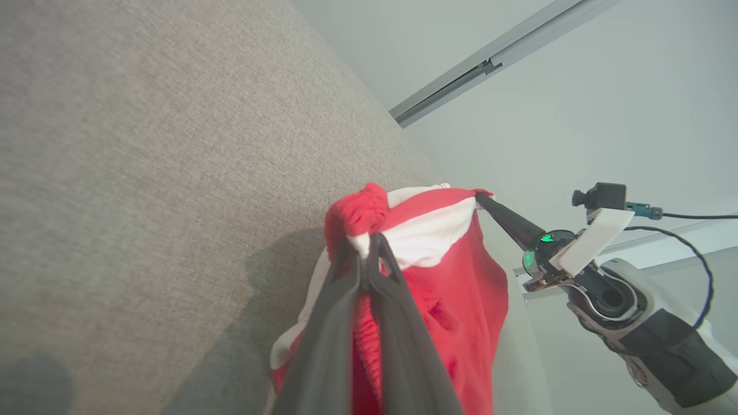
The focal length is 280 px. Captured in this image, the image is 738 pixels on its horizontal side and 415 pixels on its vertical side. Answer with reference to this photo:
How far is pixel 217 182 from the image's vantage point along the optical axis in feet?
0.392

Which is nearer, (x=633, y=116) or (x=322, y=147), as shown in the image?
(x=322, y=147)

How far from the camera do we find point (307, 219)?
0.153 m

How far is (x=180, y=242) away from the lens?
10.1cm

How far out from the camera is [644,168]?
753 mm

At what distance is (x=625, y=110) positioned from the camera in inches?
24.71

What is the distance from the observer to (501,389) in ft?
0.973

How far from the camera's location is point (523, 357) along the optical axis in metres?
0.411

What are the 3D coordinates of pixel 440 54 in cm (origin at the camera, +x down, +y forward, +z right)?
(-29.0, 55.7, 14.2)

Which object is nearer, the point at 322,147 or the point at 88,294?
the point at 88,294

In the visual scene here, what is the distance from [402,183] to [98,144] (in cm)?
21.6

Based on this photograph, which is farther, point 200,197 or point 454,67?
point 454,67

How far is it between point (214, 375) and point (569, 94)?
2.533 ft

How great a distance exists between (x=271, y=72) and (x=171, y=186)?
0.104 m

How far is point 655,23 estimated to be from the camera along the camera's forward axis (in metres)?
0.483

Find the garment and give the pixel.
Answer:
(449, 288)

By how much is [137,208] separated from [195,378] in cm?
5.9

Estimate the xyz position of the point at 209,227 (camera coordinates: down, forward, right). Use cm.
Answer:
(1.0, 11.1, -6.2)
